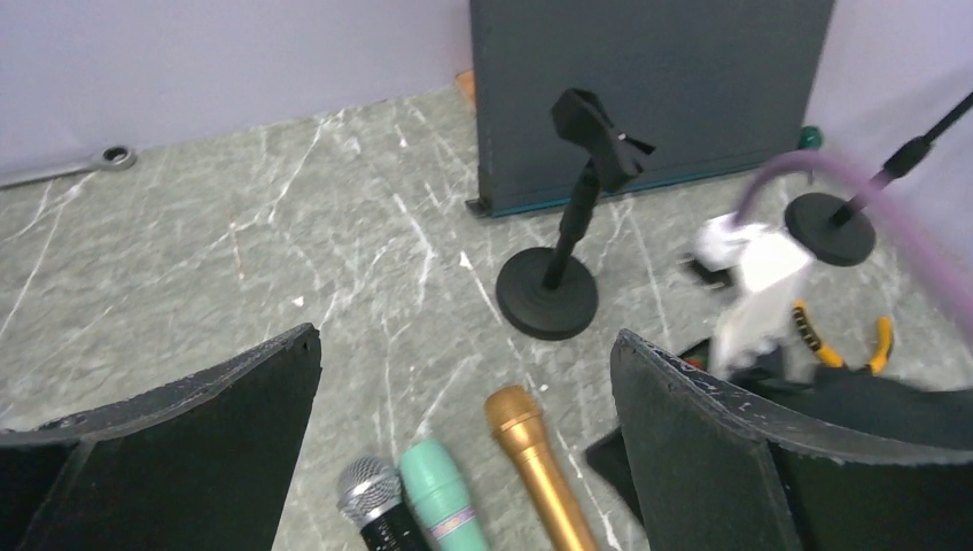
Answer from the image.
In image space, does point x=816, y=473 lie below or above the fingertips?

below

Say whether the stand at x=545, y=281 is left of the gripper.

nope

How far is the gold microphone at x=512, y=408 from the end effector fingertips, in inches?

11.2 in

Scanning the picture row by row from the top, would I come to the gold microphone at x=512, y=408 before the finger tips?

nope

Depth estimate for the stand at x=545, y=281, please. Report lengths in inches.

20.0 in

